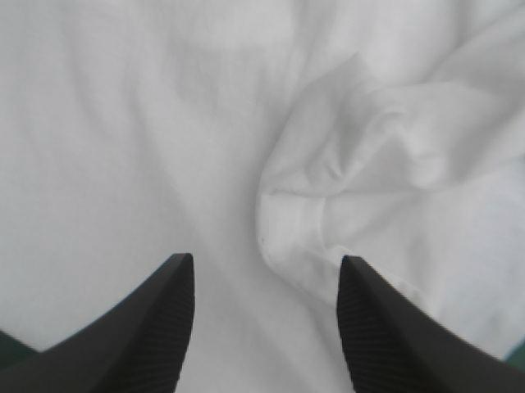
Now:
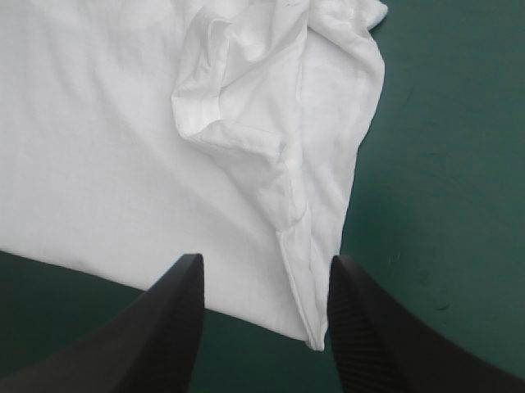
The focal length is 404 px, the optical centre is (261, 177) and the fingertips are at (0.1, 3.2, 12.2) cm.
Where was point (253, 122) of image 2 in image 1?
[376, 258]
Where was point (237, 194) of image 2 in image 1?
[318, 341]
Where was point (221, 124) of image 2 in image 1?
[322, 252]
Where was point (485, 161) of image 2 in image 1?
out of view
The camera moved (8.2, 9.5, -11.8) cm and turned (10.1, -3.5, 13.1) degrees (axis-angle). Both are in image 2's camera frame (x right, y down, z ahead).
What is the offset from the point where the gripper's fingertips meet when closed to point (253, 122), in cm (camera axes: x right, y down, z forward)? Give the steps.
Same point in image 1: (376, 258)
Lens distortion: small
Without the rotation = (376, 258) rotated by (-10.1, 3.5, -13.1) degrees = (434, 304)
Disparity in y = 304 − 122 = 182 px
Pixels from centre = 304 − 177 = 127 px
Depth = (focal length × move down − pixels from centre × move ahead) / disparity = (404 × 9.5 − 127 × (-11.8)) / 182 = (3838 − (-1498.6)) / 182 = 5336.6 / 182 = 29.3 cm
Right of the camera = (x − centre x) × depth / focal length = (253 − 261) × 29.3 / 404 = -0.6 cm
Down from the camera = (y − centre y) × depth / focal length = (122 − 177) × 29.3 / 404 = -4.0 cm
From the fingertips = (right, down, depth) − fingertips = (-0.6, -4.0, 29.3) − (0.1, 3.2, 12.2) = (-0.7, -7.2, 17.1) cm
Between the fingers? no
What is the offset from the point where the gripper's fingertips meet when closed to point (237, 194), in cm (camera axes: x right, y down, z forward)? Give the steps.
Same point in image 1: (318, 341)
Lens distortion: small
Without the rotation = (318, 341) rotated by (-10.1, 3.5, -13.1) degrees = (398, 411)
Disparity in y = 411 − 194 = 217 px
Pixels from centre = 411 − 177 = 234 px
Depth = (focal length × move down − pixels from centre × move ahead) / disparity = (404 × 9.5 − 234 × (-11.8)) / 217 = (3838 − (-2761.2)) / 217 = 6599.2 / 217 = 30.4 cm
Right of the camera = (x − centre x) × depth / focal length = (237 − 261) × 30.4 / 404 = -1.8 cm
Down from the camera = (y − centre y) × depth / focal length = (194 − 177) × 30.4 / 404 = 1.3 cm
From the fingertips = (right, down, depth) − fingertips = (-1.8, 1.3, 30.4) − (0.1, 3.2, 12.2) = (-1.9, -1.9, 18.2) cm
Between the fingers? no
